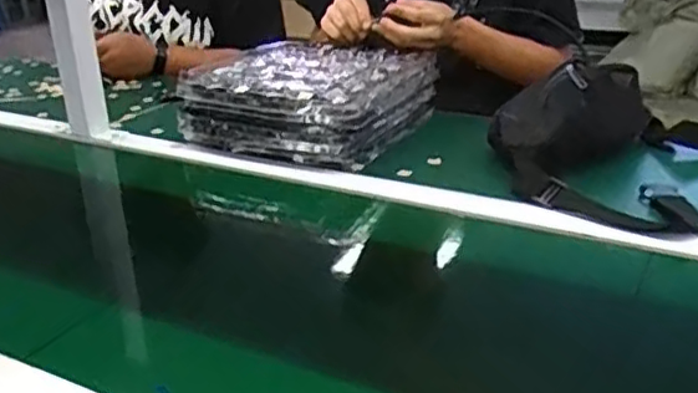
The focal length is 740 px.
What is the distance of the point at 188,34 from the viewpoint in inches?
56.36

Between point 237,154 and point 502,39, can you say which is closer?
point 237,154

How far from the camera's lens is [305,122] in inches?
36.58

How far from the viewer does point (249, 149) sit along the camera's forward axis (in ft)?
3.200

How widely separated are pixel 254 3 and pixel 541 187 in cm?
84.5

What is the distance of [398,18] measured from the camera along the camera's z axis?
3.498ft

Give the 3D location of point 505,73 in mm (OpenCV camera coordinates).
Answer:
(261, -204, 1232)

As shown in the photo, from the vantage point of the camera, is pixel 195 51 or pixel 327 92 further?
pixel 195 51

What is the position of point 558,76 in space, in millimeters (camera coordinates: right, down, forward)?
(260, -149, 917)

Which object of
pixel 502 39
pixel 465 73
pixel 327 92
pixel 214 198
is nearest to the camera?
pixel 327 92

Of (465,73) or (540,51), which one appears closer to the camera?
(540,51)

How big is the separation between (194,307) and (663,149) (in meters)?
0.698

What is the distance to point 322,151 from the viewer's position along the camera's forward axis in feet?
2.979

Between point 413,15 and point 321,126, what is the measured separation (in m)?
0.259

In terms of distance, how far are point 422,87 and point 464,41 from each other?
160 millimetres

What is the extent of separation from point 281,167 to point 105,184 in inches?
10.98

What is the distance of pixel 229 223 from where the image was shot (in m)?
1.052

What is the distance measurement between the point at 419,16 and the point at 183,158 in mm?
397

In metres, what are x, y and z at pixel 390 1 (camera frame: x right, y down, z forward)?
(0.062, -0.296, 1.120)

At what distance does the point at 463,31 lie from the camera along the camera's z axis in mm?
1158

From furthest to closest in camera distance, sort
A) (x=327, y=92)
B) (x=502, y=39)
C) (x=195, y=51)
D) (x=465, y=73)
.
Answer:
1. (x=195, y=51)
2. (x=465, y=73)
3. (x=502, y=39)
4. (x=327, y=92)

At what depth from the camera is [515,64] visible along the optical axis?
3.952ft

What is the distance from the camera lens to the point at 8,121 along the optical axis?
1.333 metres
